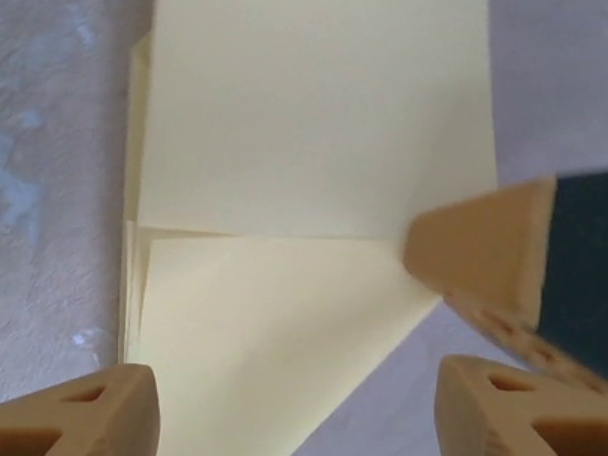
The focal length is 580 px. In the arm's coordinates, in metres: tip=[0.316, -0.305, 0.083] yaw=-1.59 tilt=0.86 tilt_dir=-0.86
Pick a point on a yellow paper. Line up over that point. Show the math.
Yellow paper: pixel (265, 331)
Spot straight below the gripper: (120, 324)
Gap right in the picture: about 0.035 m
Gap up in the picture: about -0.004 m
Picture right, in the arm's axes = (cos(yaw), sin(yaw)) = (cos(-1.59), sin(-1.59)) = (-0.019, -1.000)
Picture up, in the arm's axes = (-sin(yaw), cos(yaw)) = (1.000, -0.019)
Move = gap right * picture right + gap up * picture up = 0.035 * (-0.019, -1.000) + (-0.004) * (1.000, -0.019) = (-0.005, -0.035) m
Target = tip + move = (0.316, -0.305) + (-0.005, -0.035) = (0.311, -0.340) m
Distance to move = sqrt((-0.005)^2 + (-0.035)^2) = 0.035 m
Lined up to begin with (within 0.02 m)? 0.035 >= 0.02, so no
